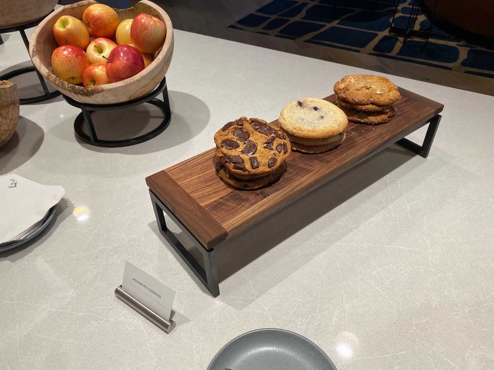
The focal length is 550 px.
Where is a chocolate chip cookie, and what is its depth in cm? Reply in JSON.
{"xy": [251, 147], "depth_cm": 72.4}
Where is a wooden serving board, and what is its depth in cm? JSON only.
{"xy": [299, 177], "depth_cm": 75.3}
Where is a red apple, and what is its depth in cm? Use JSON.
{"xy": [148, 33], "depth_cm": 92.3}
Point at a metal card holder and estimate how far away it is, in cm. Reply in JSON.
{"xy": [145, 310], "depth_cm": 71.7}
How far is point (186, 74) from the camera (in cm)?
127.7
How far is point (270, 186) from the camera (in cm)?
74.1
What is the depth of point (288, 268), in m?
0.781
